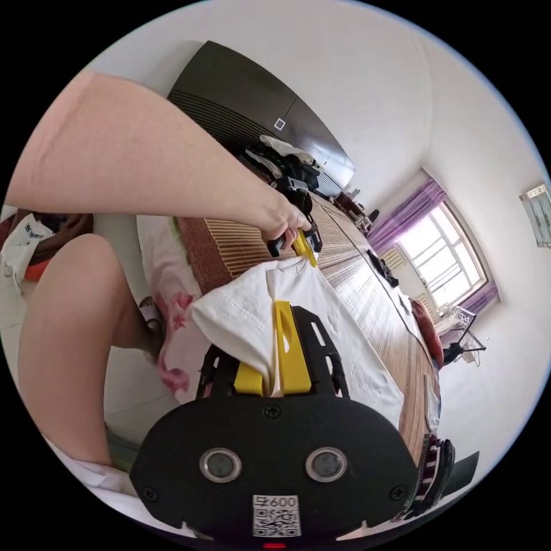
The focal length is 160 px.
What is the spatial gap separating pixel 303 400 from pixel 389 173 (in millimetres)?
3733

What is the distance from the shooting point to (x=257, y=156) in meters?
0.800

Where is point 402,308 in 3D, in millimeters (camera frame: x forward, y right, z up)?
(1189, 1127, -222)

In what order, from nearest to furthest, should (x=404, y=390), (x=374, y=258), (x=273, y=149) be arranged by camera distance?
(x=404, y=390) → (x=273, y=149) → (x=374, y=258)

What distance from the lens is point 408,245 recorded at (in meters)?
3.225

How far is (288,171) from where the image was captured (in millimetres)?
768

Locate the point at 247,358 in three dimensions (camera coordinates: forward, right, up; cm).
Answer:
(7.3, -1.4, -3.6)

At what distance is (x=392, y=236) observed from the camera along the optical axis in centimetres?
329.6

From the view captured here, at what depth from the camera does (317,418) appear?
0.042 metres

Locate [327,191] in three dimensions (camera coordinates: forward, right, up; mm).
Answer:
(1925, 683, 1240)

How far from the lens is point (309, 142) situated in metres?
1.101

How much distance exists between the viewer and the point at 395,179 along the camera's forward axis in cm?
248.7

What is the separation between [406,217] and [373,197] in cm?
109.5

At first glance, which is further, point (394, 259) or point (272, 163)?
point (394, 259)

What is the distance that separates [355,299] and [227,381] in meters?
0.669

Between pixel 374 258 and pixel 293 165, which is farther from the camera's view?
pixel 374 258

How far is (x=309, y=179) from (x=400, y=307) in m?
1.225

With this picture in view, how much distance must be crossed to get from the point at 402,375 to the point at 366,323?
0.361 m

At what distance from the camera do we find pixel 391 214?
3185 mm

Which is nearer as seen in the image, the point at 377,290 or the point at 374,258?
the point at 377,290

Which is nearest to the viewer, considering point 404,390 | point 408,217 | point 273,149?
point 404,390

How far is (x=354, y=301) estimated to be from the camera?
0.620 metres

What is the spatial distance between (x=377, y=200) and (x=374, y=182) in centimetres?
80.1
